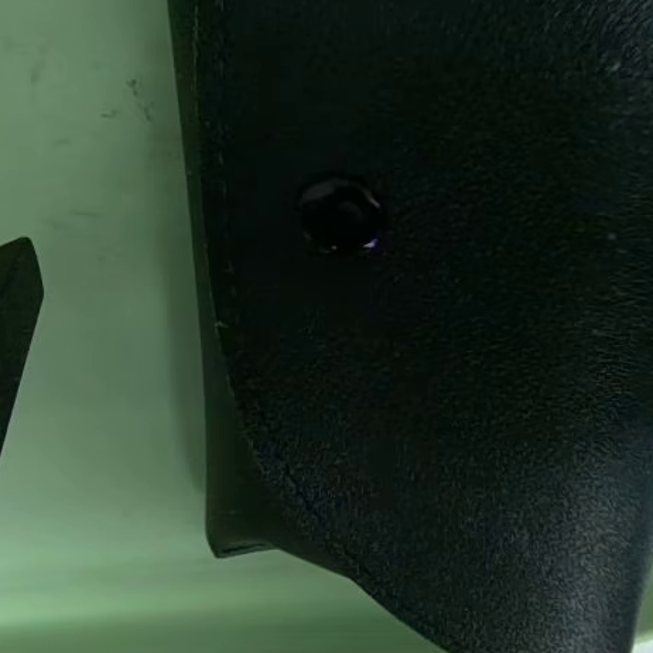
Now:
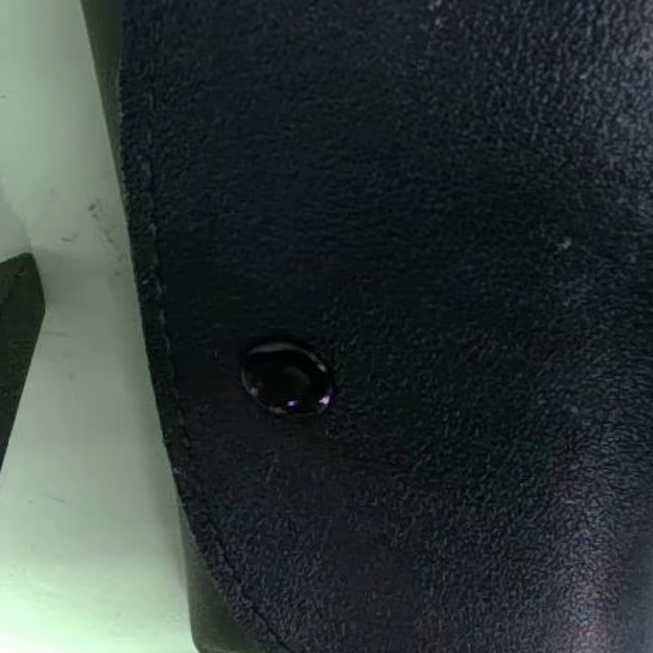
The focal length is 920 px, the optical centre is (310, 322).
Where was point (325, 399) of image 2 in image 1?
[372, 242]
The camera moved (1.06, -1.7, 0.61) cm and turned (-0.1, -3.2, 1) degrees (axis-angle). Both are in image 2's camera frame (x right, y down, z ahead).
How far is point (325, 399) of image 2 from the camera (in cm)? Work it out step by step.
Match in image 1: (372, 242)
Lens distortion: small
Corrected for the turn = (372, 242) rotated by (0.1, 3.2, -1) degrees = (422, 238)
Parallax in y = 238 − 399 = -161 px
Pixels from centre = 238 − 322 = -84 px
Depth = (focal length × move down − pixels from centre × move ahead) ÷ parallax = (920 × (-1.7) − (-84) × 0.61) ÷ (-161) = (-1564 − (-51.24)) ÷ (-161) = -1512.76 ÷ (-161) = 9.4 cm
